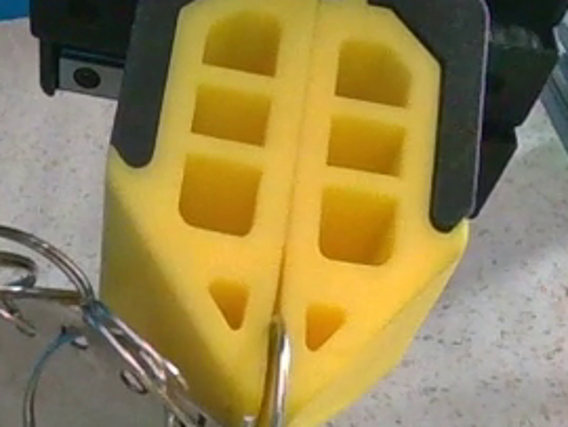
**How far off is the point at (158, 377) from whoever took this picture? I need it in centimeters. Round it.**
11 centimeters

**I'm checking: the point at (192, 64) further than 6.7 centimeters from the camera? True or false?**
true

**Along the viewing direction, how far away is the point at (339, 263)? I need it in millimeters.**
108 millimeters

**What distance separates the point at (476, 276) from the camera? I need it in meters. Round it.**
0.41 meters

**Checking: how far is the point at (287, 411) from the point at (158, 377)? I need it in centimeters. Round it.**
2 centimeters

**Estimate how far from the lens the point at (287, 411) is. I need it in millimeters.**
102 millimeters

